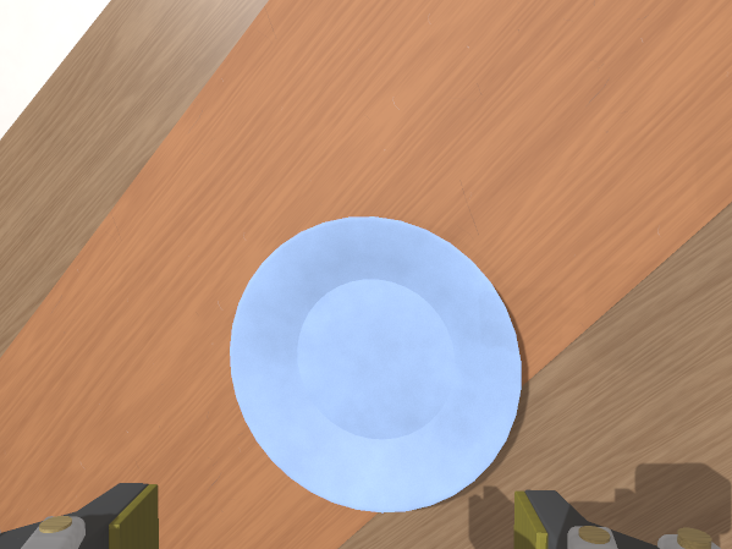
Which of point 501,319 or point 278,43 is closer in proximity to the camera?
point 501,319

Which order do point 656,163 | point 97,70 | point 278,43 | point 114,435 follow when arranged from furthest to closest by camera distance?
point 114,435
point 97,70
point 278,43
point 656,163

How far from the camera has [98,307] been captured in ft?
1.480

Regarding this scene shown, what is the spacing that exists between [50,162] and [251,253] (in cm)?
18.9

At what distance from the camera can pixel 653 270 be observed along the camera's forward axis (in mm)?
338

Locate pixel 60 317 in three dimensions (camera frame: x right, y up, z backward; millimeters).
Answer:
(-250, -35, -462)

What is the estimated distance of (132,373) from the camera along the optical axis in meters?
0.449

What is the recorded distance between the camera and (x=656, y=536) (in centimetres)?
35.5

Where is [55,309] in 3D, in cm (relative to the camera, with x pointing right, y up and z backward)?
(-25.4, -2.9, -46.3)

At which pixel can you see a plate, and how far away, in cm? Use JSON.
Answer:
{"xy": [375, 364], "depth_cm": 38.8}

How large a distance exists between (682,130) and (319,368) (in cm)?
27.5

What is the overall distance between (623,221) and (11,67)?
1.490 m

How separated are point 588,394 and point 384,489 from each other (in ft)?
0.488

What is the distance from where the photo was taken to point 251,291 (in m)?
0.387

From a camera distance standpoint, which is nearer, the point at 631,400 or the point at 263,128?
the point at 631,400

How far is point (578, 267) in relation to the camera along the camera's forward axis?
0.349 m

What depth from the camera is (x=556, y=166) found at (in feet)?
1.135

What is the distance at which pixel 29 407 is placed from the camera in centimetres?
48.2
